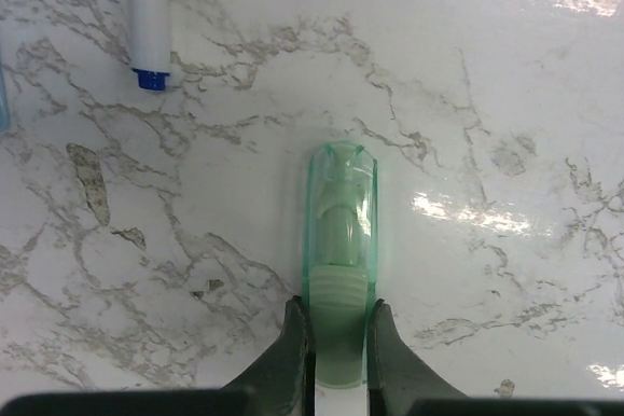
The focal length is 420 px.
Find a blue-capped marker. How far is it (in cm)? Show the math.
Position in the image: (151, 42)
Edge pixels: (129, 45), (170, 45)
Span in pixels = 170 - 129 = 41 px
Actual span ≈ 1.1 cm
Distance = focal length × actual span / span in pixels = 420 × 1.1 / 41 = 11.3 cm
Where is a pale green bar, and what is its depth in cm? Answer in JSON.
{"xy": [343, 232], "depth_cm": 13.0}
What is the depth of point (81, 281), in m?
0.15
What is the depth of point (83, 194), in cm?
13.7
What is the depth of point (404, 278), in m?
0.15
